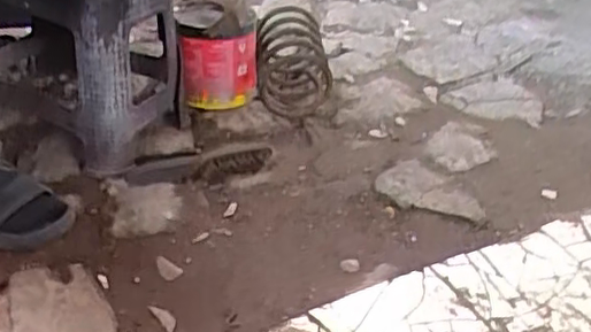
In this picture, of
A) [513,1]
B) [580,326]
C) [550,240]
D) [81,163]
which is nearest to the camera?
[580,326]

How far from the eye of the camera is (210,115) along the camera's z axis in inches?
51.15

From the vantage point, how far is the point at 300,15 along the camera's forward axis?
1299 millimetres

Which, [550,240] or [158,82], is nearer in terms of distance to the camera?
[550,240]

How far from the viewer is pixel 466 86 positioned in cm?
141.4

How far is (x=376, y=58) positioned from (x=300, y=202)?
50.9 cm

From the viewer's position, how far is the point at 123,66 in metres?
1.01

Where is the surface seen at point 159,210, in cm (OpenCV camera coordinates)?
(-20.5, 6.8, 109.4)

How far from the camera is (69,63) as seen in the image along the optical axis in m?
1.26

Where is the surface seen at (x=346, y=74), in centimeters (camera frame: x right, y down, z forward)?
(9.9, -17.8, 142.1)

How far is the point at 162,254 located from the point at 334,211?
0.868 ft

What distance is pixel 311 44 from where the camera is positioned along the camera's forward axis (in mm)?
1306

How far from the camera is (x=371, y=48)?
5.016 feet

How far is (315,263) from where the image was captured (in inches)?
40.36

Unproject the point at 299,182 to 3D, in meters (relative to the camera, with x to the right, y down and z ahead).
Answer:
(0.006, 0.026, 1.158)

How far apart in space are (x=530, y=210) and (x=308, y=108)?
411 mm

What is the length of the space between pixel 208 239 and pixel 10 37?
0.52m

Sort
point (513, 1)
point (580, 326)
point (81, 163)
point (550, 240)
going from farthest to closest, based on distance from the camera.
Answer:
point (513, 1), point (81, 163), point (550, 240), point (580, 326)

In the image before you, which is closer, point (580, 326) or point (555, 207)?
point (580, 326)

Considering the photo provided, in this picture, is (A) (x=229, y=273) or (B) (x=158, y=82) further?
(B) (x=158, y=82)

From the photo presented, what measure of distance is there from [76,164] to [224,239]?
0.29 meters

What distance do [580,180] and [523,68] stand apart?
1.285ft

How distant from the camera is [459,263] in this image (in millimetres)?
1023
